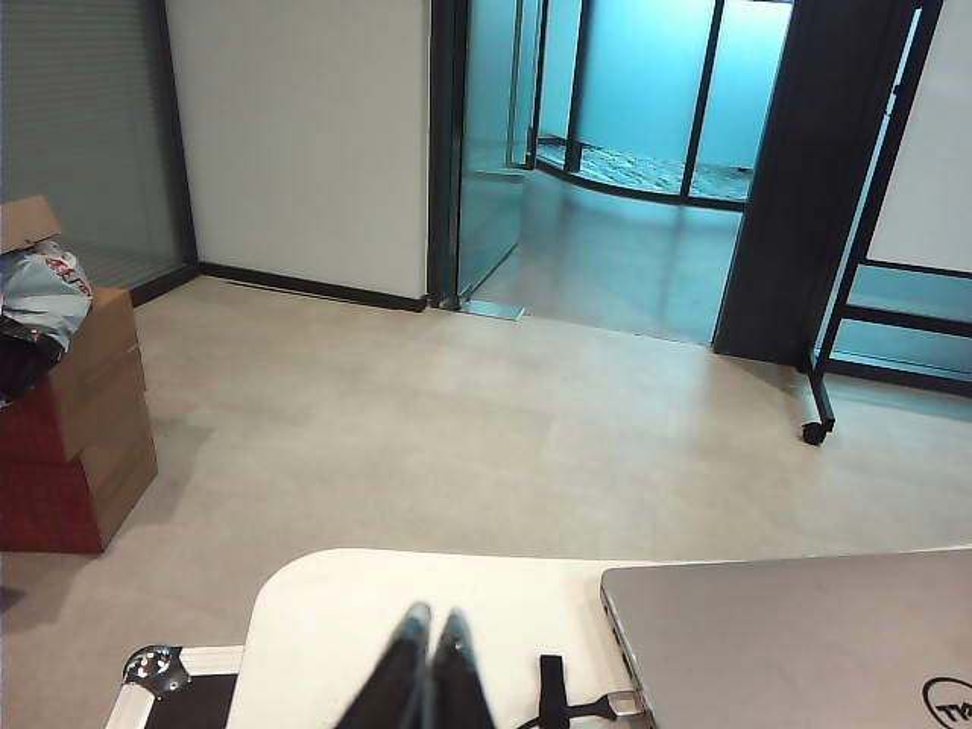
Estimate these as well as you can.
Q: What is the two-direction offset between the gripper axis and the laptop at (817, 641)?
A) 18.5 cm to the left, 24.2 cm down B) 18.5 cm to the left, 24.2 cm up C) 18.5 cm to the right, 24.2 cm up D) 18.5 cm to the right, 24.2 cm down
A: D)
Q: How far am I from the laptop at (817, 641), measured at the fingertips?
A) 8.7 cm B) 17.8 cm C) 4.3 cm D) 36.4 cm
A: D)
